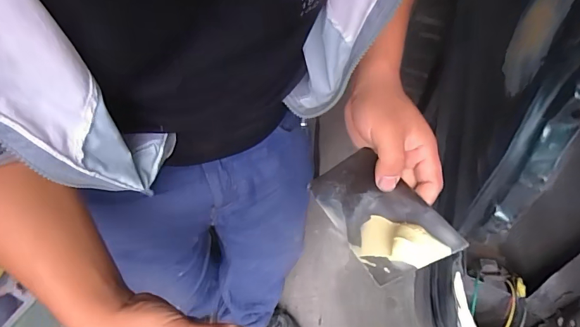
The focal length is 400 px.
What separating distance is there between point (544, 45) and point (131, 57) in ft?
1.208

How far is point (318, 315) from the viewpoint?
44.65 inches

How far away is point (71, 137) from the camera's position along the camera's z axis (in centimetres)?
27.3

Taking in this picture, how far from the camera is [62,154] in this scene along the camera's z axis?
0.269m

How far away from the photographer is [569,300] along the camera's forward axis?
1.352 ft

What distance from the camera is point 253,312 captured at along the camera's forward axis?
1.012 m

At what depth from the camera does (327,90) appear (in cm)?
37.9

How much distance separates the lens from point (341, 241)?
4.176ft

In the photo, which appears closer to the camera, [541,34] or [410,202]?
[410,202]

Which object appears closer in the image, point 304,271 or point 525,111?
point 525,111

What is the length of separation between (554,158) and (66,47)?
0.388 m

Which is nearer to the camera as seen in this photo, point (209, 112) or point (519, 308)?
point (209, 112)

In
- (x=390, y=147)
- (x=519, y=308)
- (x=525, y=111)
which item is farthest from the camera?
(x=519, y=308)

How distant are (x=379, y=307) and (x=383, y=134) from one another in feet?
3.171

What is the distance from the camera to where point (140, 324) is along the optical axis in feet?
0.982

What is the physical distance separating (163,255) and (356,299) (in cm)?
75.2

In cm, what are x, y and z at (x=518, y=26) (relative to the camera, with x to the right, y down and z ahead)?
(27.4, -16.4, 47.7)

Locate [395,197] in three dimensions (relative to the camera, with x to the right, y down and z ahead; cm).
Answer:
(9.3, 3.0, 35.0)

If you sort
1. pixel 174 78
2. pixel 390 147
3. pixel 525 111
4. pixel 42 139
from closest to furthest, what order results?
pixel 42 139, pixel 174 78, pixel 390 147, pixel 525 111

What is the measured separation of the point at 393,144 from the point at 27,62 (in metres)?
0.262

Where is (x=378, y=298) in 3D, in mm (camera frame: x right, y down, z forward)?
(262, 401, 1183)

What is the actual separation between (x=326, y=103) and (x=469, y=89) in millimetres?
380

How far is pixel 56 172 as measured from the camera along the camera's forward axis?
271 millimetres
